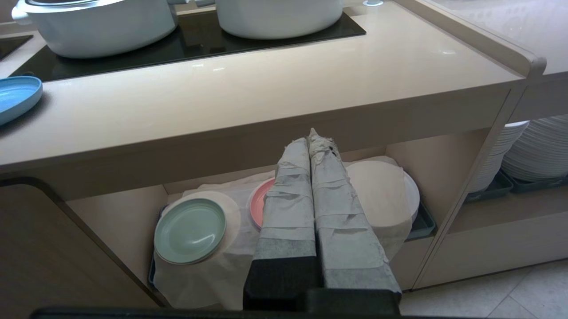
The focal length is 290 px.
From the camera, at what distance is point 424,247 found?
0.81 m

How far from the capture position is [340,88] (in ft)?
1.51

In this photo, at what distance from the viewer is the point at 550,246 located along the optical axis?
0.96m

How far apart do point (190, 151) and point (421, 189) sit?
66.2cm

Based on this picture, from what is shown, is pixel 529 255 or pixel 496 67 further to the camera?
pixel 529 255

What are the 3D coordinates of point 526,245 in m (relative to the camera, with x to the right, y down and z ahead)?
(0.791, 0.281, 0.929)

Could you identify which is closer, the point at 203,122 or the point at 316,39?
the point at 203,122

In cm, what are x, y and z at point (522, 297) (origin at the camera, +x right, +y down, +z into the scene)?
(85.4, 49.8, 102.2)

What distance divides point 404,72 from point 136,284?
0.73 m

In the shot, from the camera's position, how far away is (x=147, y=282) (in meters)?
0.70

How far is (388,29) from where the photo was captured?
636mm

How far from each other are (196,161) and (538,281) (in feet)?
4.36

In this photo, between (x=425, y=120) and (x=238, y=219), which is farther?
(x=238, y=219)

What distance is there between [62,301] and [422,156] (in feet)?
3.12

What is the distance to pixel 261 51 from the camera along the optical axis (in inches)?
23.50

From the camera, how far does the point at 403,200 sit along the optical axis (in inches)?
31.07

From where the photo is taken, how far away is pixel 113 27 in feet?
1.94
